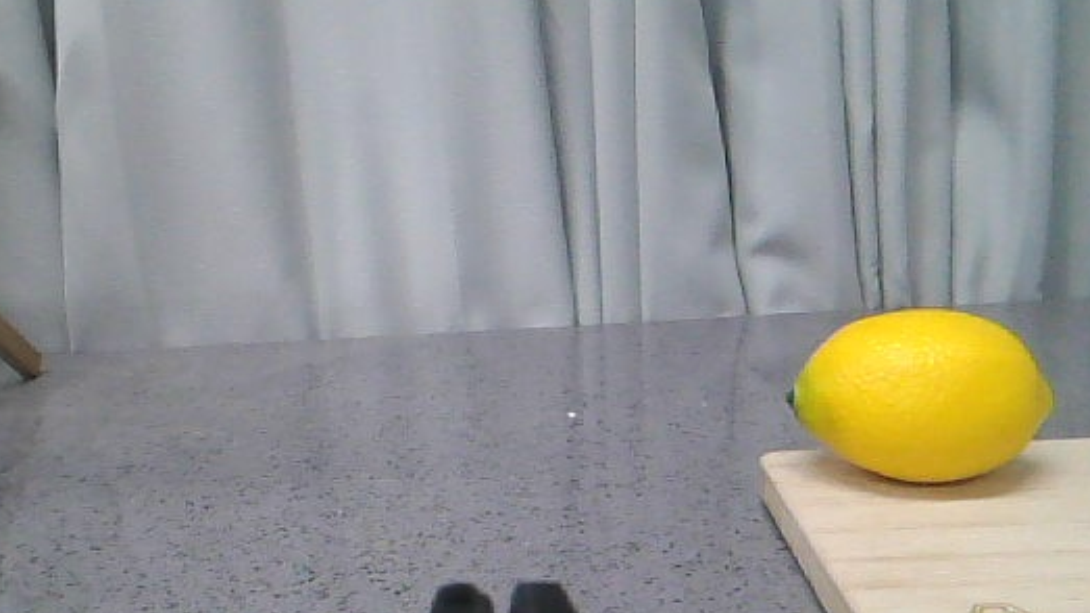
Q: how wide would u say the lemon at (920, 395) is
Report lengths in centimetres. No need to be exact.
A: 6 cm
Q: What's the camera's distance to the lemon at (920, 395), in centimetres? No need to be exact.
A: 37 cm
